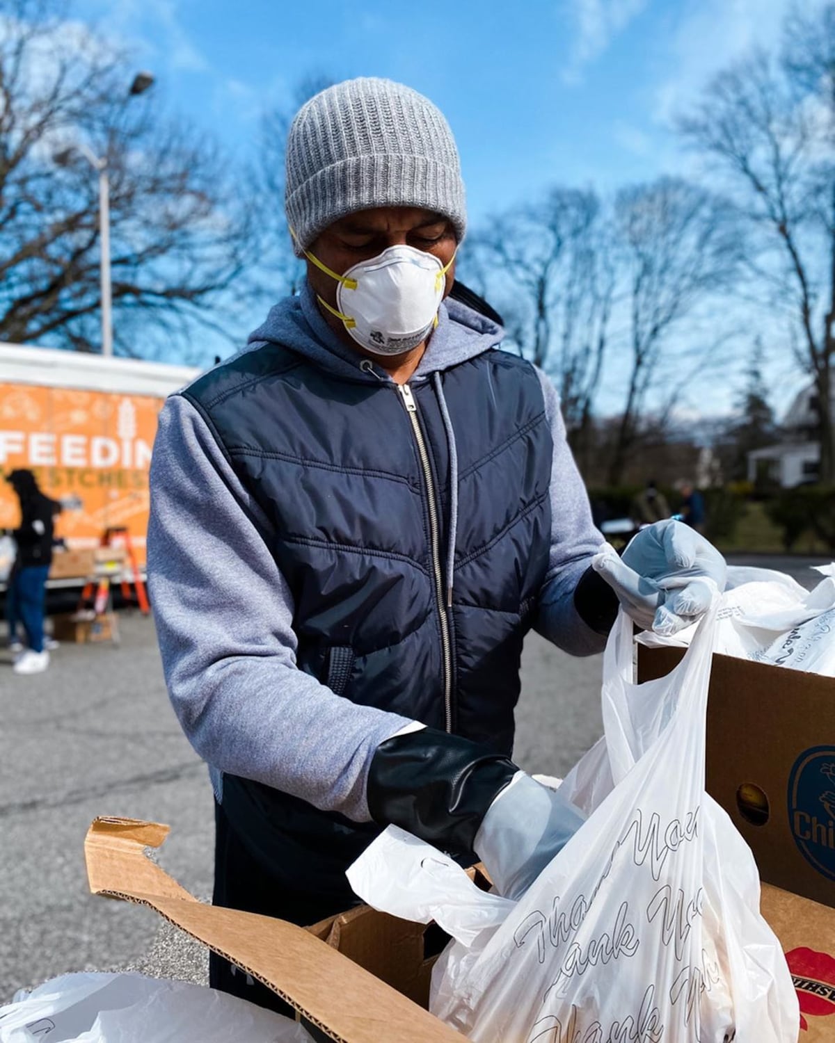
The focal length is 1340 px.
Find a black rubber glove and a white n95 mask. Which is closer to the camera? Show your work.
Black rubber glove: pixel (470, 805), depth: about 118.1 cm
White n95 mask: pixel (390, 298), depth: about 147.0 cm
Comparison: 118.1 < 147.0
Closer to the camera: black rubber glove
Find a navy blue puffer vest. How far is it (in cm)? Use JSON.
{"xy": [385, 531], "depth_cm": 141.0}
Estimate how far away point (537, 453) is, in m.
1.57
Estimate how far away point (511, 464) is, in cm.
153.9
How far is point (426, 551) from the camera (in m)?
1.44
